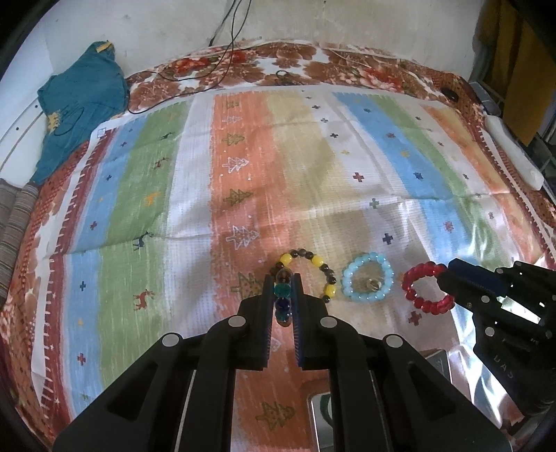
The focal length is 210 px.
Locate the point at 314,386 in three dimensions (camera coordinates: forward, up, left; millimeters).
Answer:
(179, -166, -35)

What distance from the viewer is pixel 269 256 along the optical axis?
25.6 cm

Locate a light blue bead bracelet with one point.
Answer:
(367, 281)

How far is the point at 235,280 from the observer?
0.237 m

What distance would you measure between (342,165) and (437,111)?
1.919 ft

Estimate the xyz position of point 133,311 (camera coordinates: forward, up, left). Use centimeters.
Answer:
(20.4, -10.2, 18.3)

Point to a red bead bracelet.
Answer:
[426, 287]

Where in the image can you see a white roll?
(514,156)

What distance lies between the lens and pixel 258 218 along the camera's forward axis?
11.02 inches

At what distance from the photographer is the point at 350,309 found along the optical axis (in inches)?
8.86

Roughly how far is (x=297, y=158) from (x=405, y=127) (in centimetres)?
33.3

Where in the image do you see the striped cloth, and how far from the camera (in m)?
(313, 167), 0.327 m

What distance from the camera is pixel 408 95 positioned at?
547 millimetres

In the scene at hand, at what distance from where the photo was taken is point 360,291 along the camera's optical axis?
0.234m

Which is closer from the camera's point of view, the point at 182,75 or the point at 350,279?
the point at 350,279

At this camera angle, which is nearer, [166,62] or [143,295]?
[143,295]

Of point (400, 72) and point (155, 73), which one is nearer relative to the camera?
point (155, 73)

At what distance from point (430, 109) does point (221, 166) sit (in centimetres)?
71.9

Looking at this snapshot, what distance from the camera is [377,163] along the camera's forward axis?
1.112 feet

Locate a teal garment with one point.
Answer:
[80,104]

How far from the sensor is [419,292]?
0.746ft

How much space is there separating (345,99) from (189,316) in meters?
0.577
